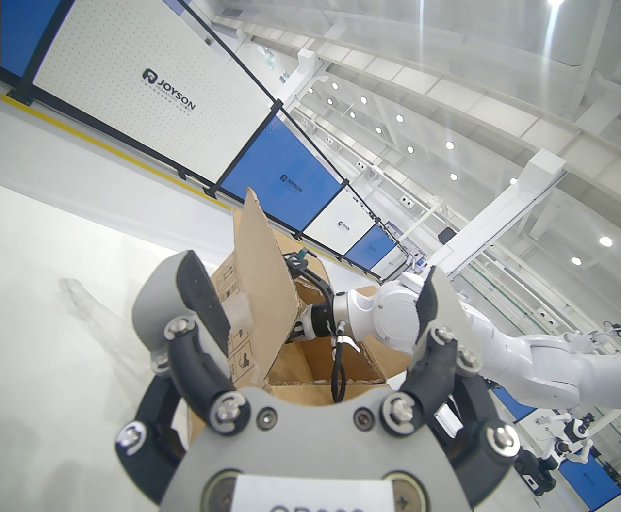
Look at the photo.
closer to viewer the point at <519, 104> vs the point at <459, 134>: The point at <519, 104>
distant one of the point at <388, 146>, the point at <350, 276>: The point at <388, 146>
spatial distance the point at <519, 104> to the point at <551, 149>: 3.6 ft
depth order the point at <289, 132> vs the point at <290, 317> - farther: The point at <289, 132>
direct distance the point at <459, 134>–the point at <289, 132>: 15.5 ft
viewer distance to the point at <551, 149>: 12.7 ft
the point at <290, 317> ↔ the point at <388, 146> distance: 25.8 ft
